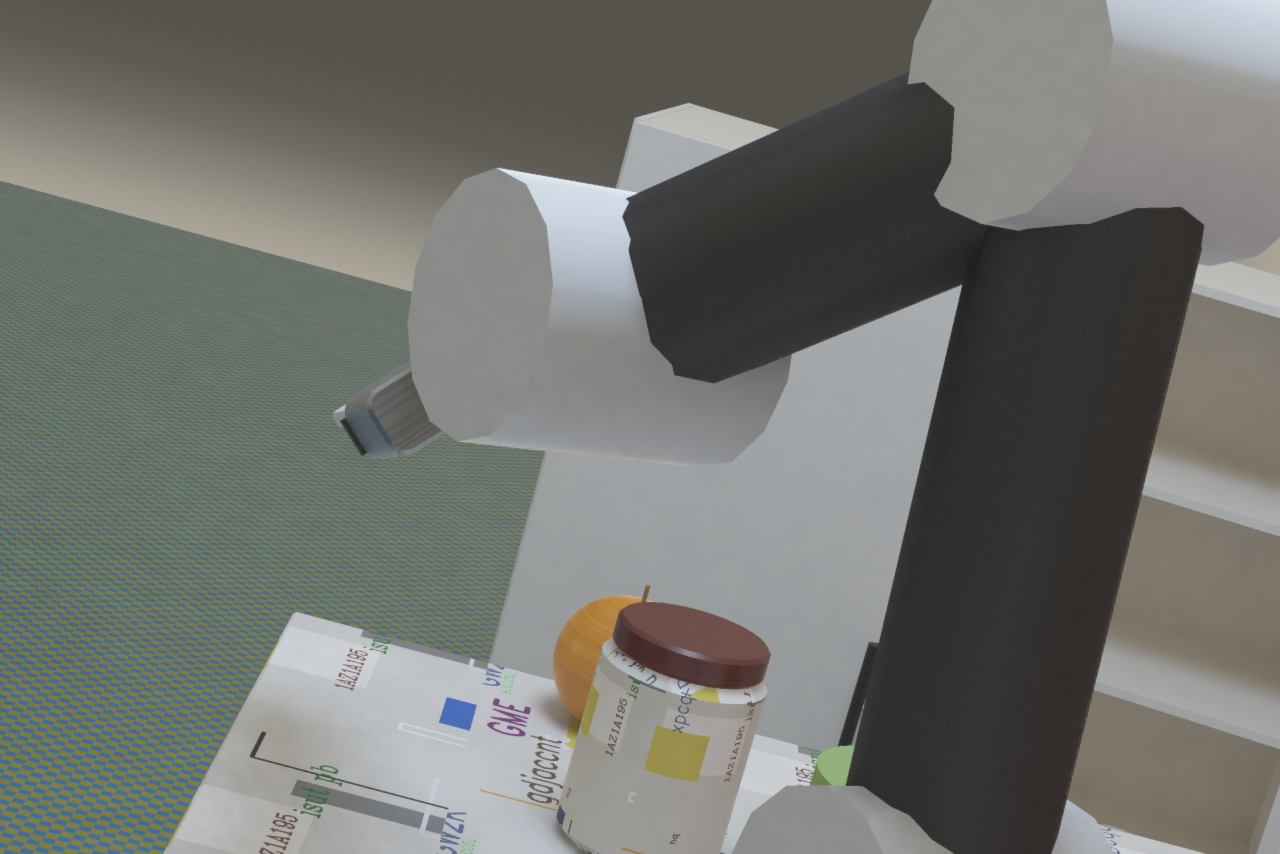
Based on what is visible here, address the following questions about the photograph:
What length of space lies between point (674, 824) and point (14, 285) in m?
3.773

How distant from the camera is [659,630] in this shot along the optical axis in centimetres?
126.4

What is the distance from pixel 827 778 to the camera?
1324 mm

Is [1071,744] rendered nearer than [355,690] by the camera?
Yes

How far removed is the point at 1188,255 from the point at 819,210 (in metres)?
0.117

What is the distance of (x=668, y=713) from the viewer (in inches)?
49.08

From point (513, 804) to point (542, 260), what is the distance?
1.623ft

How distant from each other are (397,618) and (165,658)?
450 mm

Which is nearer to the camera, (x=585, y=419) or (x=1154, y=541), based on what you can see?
(x=585, y=419)

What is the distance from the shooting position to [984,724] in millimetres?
850

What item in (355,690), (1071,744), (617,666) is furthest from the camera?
(355,690)

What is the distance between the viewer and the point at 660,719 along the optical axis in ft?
4.093

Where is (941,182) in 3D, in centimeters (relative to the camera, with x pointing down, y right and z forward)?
(-7.7, 9.4, 84.7)

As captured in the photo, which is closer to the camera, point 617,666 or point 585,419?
point 585,419

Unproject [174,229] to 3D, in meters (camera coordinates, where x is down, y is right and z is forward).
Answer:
(-0.417, -0.984, 5.711)

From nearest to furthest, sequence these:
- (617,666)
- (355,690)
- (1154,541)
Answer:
(617,666) < (355,690) < (1154,541)

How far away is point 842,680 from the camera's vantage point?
2255 millimetres

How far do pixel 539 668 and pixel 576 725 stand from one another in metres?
0.861

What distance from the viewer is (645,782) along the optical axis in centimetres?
125.4

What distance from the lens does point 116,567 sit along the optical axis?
3475 millimetres

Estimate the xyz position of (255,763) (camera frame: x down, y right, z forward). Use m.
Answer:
(0.159, -0.181, 1.275)

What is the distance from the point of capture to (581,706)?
1426 mm

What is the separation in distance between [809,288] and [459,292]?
125mm
